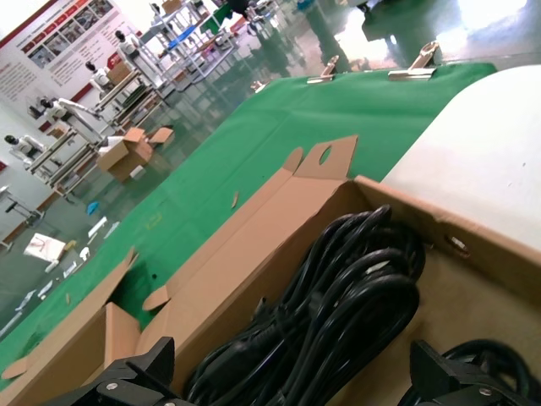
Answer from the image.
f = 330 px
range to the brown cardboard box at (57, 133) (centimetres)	615.8
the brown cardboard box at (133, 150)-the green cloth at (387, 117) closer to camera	green cloth
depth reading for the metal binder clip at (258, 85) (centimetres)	86.3
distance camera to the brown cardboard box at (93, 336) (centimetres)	42.7
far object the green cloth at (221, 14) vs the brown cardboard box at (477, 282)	green cloth
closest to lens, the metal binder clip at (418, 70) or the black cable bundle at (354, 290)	black cable bundle
